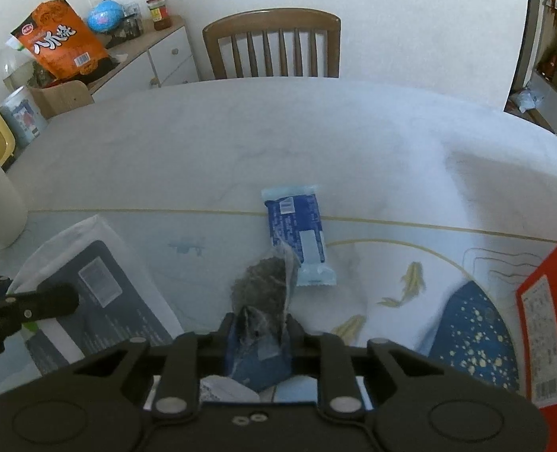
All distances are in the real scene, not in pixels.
the point at (213,382) to the point at (176,433) straight line - 0.128 m
the point at (266,384) distance from viewpoint - 0.162 m
distance camera to the point at (182,350) - 0.077 m
